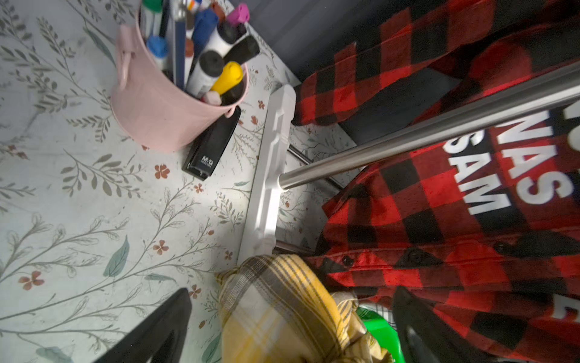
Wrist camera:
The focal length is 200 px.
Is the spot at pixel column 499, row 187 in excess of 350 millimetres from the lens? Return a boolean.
false
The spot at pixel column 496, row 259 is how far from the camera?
about 211 millimetres
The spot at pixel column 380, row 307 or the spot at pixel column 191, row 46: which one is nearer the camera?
the spot at pixel column 191, row 46
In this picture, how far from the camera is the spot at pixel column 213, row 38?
about 152 millimetres
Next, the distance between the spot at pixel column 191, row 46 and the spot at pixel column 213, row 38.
about 26 millimetres
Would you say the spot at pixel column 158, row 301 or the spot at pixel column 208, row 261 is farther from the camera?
the spot at pixel column 208, row 261
